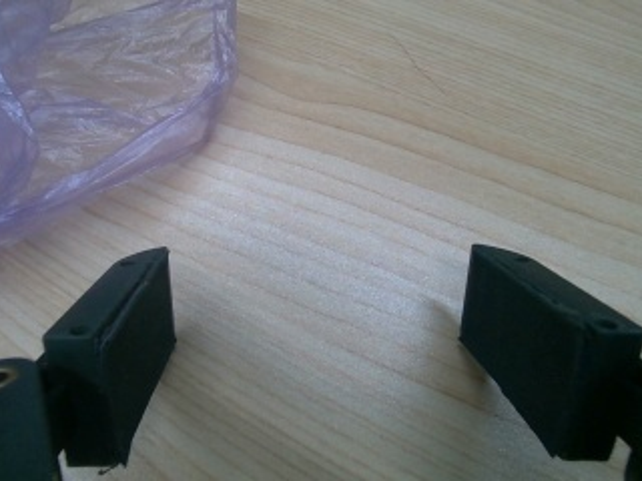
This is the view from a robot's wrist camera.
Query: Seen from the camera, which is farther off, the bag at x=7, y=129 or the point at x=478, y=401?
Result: The bag at x=7, y=129 lies farther out.
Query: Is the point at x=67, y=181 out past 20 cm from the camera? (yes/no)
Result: No
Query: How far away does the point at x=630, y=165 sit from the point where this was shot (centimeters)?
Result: It's 13.9 cm away.
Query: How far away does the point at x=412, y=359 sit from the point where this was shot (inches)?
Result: 4.1 in, roughly.
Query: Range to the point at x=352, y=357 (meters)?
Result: About 0.102 m from the camera.
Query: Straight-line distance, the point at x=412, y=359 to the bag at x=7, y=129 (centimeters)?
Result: ~13.9 cm
